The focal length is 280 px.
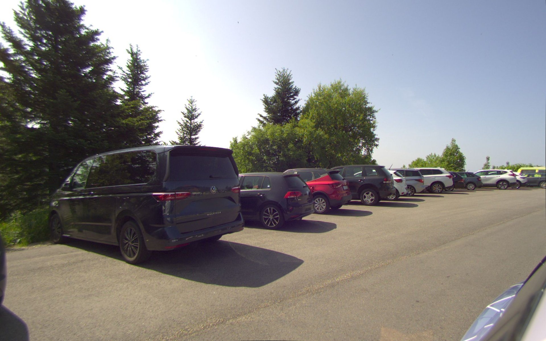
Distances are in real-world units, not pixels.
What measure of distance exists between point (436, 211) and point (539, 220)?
2659 mm

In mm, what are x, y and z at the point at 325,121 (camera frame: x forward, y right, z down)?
(21932, 4334, -3409)

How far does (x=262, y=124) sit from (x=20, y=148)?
1557 centimetres

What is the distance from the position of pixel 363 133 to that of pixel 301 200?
17.3m

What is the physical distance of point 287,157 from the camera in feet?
59.5

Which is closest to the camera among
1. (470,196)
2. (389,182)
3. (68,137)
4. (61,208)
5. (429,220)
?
(61,208)

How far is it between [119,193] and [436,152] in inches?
1402

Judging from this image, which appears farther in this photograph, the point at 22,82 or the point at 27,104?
the point at 27,104

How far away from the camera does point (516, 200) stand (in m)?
13.2

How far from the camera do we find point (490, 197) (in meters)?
14.8

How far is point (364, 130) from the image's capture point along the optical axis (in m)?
21.4

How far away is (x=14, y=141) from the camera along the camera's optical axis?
808 centimetres

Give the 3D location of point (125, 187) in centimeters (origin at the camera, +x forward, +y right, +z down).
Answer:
(471, -240, 32)

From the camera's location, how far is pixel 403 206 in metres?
11.2

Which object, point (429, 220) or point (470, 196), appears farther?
point (470, 196)

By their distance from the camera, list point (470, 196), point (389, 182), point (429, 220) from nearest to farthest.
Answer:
point (429, 220) < point (389, 182) < point (470, 196)

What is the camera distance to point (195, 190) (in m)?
4.48

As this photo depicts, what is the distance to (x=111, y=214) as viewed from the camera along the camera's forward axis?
196 inches

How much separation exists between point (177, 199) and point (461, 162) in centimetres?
3506

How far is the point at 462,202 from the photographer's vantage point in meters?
12.5

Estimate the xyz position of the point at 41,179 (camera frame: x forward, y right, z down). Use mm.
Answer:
(9202, -7432, 370)

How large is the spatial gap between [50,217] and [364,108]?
818 inches

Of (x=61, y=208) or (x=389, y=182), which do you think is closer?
(x=61, y=208)
